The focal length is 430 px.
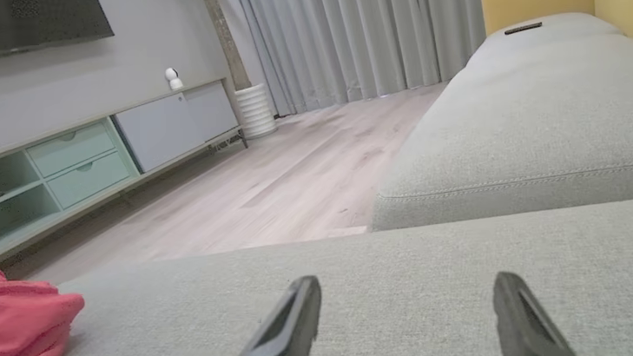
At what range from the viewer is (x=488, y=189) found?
1.699 feet

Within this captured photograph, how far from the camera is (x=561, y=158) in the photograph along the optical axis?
1.611 feet

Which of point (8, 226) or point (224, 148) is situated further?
point (224, 148)

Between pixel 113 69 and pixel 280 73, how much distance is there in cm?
154.3

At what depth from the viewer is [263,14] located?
4.054 metres

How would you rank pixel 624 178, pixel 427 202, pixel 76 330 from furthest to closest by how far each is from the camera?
1. pixel 427 202
2. pixel 624 178
3. pixel 76 330

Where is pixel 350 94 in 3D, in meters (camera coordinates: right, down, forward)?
(0.313, -0.731, 3.981)

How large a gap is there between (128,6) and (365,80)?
1751mm

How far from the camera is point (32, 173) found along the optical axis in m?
2.068

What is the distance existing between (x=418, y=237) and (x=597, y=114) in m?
0.374

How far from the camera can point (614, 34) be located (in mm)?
1325

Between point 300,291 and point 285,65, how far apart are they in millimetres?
4166

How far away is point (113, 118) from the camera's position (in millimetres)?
2416

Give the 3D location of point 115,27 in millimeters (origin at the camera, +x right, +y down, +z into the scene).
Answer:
(-1179, -883, 3011)

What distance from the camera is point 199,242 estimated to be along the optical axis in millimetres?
1699

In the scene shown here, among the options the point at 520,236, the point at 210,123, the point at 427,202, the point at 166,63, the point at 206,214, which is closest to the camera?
the point at 520,236

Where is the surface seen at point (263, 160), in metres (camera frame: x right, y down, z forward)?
(-0.306, -0.097, 2.738)

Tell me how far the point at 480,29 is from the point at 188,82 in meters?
2.209

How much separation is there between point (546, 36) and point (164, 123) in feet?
6.706

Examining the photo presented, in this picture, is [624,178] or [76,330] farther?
[624,178]

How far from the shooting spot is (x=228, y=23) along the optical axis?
12.858 ft

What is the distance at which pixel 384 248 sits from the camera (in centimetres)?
35.0

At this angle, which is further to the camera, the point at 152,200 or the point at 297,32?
the point at 297,32
